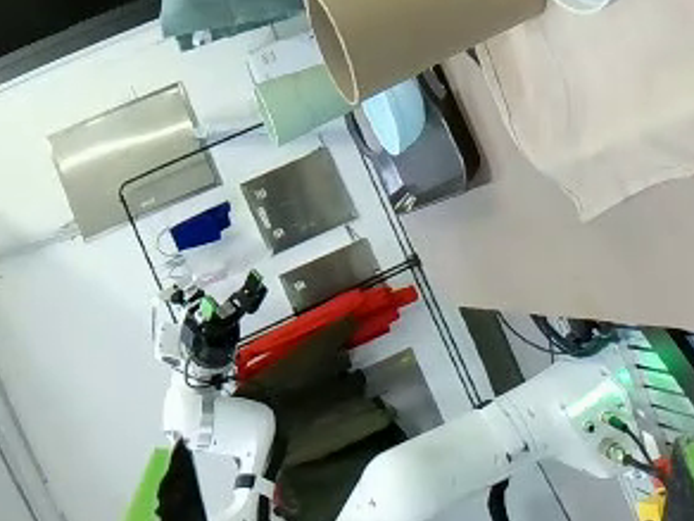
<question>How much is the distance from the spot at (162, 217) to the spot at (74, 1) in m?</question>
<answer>1.33 metres</answer>
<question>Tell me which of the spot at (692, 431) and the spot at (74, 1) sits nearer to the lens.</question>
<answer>The spot at (692, 431)</answer>
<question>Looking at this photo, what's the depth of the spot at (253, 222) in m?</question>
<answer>4.89 metres</answer>
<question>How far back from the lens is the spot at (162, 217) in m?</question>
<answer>4.78 metres</answer>
